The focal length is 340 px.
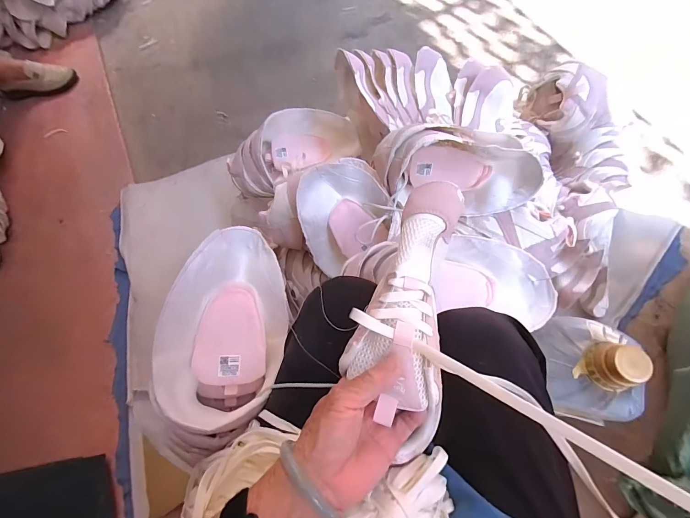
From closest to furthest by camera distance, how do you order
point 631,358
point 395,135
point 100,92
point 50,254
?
point 631,358 → point 395,135 → point 50,254 → point 100,92

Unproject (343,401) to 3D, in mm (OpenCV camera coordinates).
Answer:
(-1, 105, 251)

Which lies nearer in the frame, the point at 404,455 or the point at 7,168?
the point at 404,455

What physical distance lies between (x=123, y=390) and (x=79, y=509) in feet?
0.807

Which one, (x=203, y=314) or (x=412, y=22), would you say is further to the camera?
(x=412, y=22)

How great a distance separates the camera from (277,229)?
58.5 centimetres

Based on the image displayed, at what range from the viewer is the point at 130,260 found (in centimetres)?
82.2

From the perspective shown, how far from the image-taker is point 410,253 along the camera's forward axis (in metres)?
0.279

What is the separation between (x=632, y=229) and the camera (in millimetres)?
814

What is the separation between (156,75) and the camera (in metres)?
1.132

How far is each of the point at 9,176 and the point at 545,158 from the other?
1431 mm

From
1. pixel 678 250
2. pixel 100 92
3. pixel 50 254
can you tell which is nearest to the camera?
pixel 678 250

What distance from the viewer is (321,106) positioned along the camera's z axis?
109.7cm

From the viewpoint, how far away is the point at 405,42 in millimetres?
1164

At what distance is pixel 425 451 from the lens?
310 mm

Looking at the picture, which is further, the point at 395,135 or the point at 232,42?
the point at 232,42

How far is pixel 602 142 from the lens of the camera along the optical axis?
2.444 feet

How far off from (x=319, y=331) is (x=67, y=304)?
34.78 inches

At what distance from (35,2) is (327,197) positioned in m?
1.443

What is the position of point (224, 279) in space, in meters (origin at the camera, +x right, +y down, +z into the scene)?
(-0.155, 0.027, 0.435)

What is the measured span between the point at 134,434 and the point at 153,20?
141.2cm

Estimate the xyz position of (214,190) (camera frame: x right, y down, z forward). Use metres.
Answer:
(-0.360, -0.190, 0.935)

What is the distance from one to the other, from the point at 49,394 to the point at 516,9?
190.4 cm
